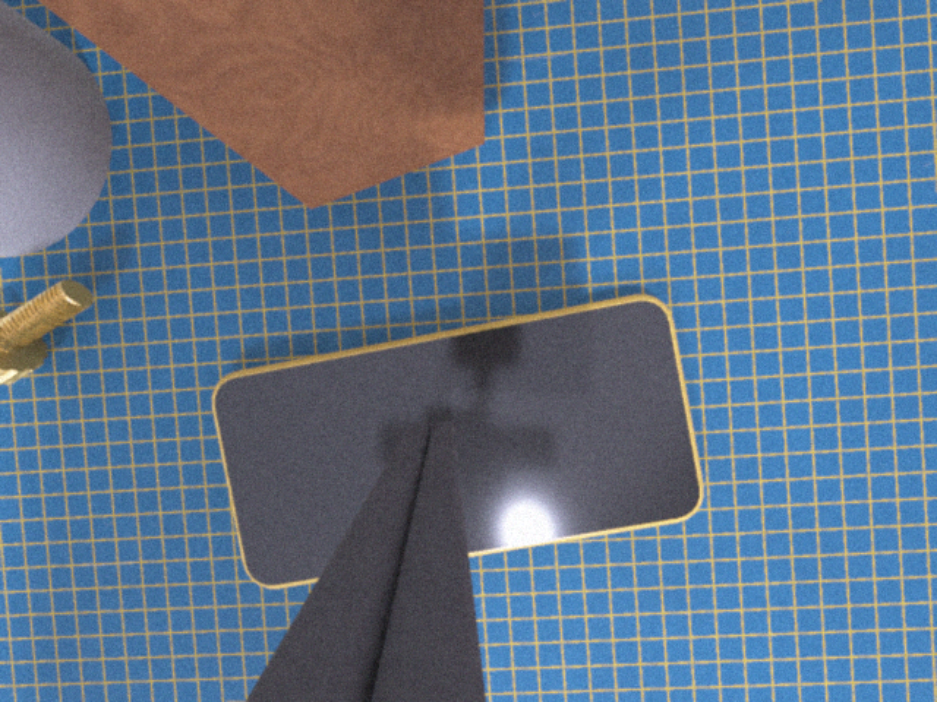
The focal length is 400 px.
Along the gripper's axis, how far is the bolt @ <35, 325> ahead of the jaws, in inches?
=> 0.7
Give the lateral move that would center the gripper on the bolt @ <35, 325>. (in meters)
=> left 0.123
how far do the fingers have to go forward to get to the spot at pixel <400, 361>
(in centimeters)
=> 1.7
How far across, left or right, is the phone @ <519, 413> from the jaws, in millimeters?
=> right 26
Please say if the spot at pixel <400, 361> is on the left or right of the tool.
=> left
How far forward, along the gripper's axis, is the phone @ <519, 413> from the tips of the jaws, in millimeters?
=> 10
